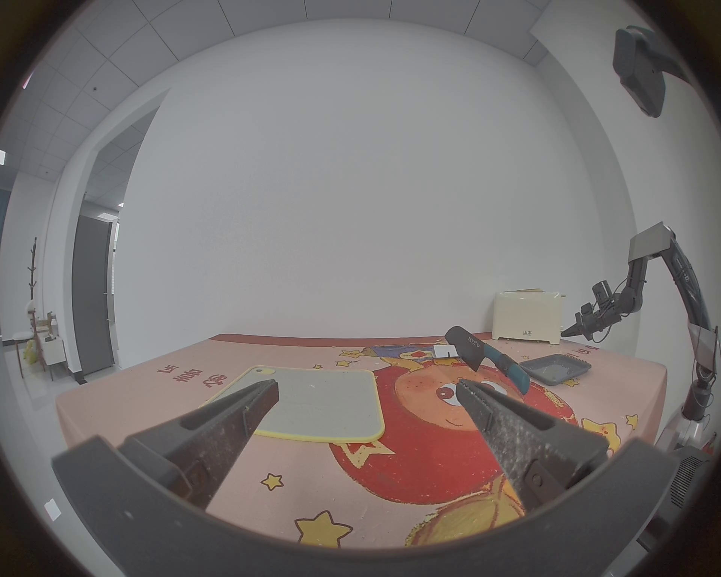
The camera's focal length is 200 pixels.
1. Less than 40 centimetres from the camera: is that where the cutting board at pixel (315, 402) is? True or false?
True.
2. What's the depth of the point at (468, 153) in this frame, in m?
0.638 metres.
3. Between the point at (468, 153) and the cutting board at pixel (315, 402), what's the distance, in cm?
95.8 centimetres.
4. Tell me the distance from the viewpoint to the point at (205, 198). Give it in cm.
62.5 centimetres.
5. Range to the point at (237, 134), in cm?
61.9 centimetres.
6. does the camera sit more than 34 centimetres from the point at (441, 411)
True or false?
False.
